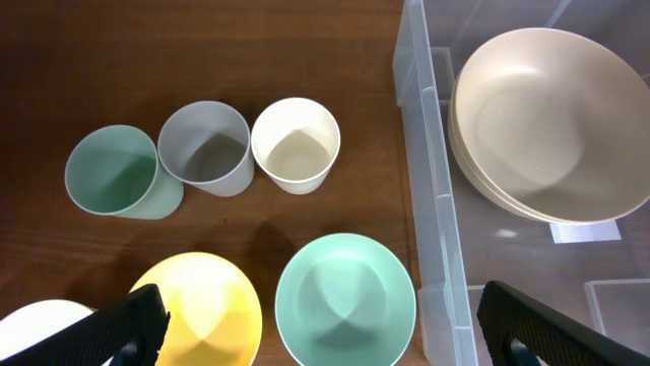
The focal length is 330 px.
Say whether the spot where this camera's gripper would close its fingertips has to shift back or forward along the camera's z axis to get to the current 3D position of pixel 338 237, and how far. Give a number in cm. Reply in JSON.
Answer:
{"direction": "forward", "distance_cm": 20.5}

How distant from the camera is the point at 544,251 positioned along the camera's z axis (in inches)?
13.41

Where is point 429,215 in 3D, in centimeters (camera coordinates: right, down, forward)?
(9.0, 2.7, 28.8)

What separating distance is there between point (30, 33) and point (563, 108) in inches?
25.68

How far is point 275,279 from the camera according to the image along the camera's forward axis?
0.329m

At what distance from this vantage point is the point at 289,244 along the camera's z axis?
0.339 meters

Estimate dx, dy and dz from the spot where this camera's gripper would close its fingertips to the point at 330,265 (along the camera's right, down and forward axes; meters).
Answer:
(0.005, 0.049, 0.237)

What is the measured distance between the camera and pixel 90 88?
38.8 cm

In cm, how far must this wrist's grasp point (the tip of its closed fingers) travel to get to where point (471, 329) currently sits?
13.7

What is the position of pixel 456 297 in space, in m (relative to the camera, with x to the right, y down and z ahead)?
(0.080, 0.069, 0.201)

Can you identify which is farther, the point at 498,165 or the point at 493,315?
the point at 498,165

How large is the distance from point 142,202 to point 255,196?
0.369 feet

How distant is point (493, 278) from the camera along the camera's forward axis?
33.2cm

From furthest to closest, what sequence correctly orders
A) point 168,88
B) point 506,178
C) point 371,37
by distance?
point 371,37, point 168,88, point 506,178

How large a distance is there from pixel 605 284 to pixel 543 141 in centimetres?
16.0

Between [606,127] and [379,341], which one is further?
[606,127]

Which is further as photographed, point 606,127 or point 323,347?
point 606,127

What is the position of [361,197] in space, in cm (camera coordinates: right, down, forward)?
(3.7, 1.5, 35.6)

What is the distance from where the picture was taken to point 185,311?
316 millimetres

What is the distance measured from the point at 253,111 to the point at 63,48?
0.837ft

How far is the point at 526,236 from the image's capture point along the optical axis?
345 millimetres

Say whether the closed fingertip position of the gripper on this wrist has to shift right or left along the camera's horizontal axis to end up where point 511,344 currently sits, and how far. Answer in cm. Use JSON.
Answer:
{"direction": "right", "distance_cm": 4.8}

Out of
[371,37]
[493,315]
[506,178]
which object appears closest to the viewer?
[493,315]

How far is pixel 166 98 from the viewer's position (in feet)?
1.267

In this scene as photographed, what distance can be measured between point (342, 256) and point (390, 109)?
0.180 m

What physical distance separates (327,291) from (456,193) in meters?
0.172

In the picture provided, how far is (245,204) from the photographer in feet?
1.149
